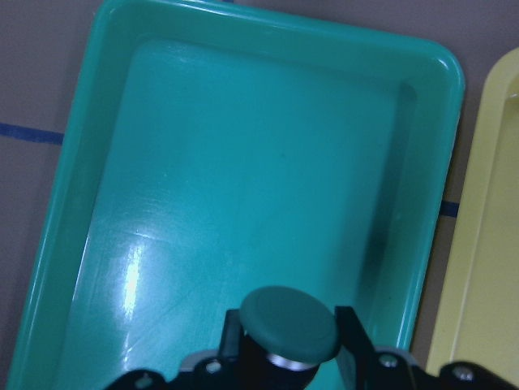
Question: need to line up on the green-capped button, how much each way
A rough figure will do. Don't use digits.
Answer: Three millimetres to the left, fifteen millimetres up

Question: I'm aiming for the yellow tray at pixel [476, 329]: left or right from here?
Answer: Right

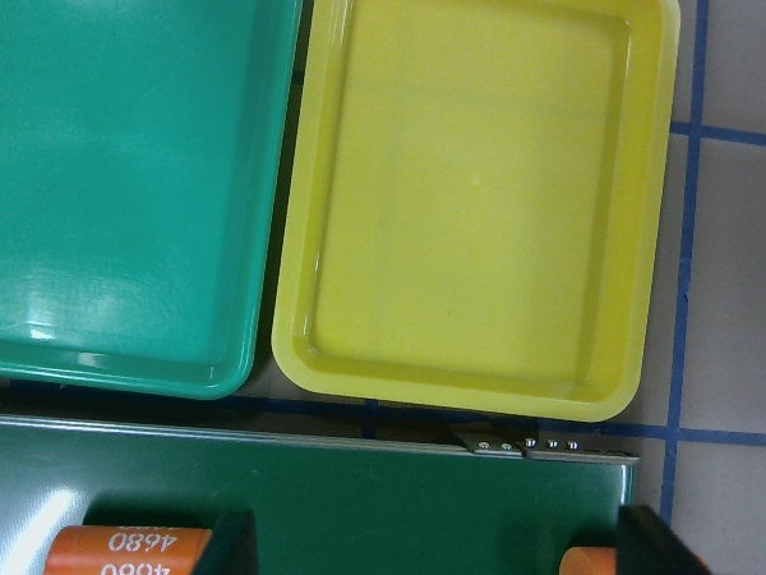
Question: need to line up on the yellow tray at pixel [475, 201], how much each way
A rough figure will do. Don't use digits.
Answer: Fifty-two millimetres to the right, one hundred four millimetres up

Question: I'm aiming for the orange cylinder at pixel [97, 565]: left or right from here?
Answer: Left

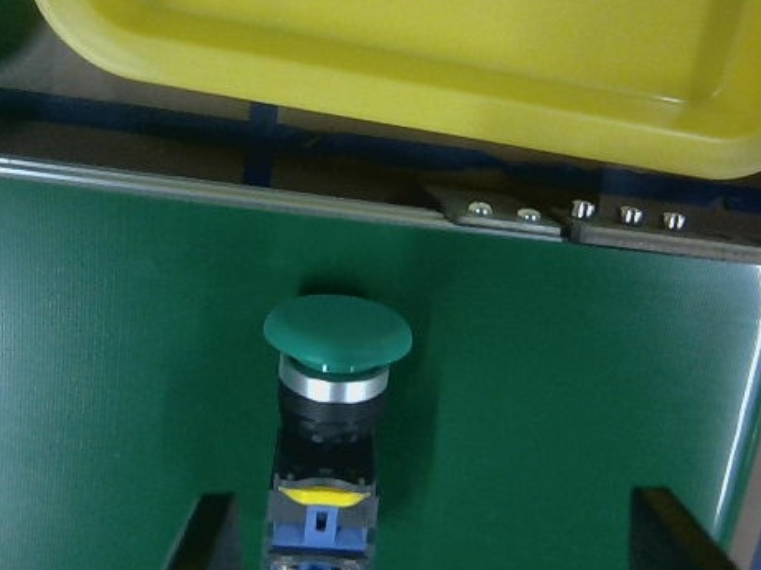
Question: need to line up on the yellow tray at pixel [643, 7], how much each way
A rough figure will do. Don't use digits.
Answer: Eighty-three millimetres to the right, one hundred twenty-eight millimetres up

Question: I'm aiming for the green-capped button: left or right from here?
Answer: Left

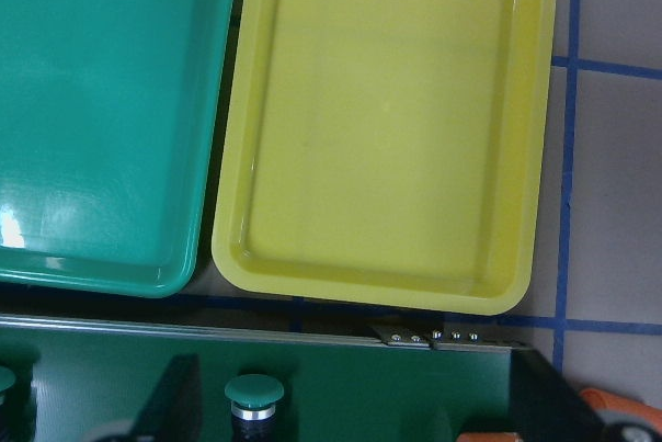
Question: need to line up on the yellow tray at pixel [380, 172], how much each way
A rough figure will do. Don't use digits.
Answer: Forty-five millimetres to the right, thirty-two millimetres up

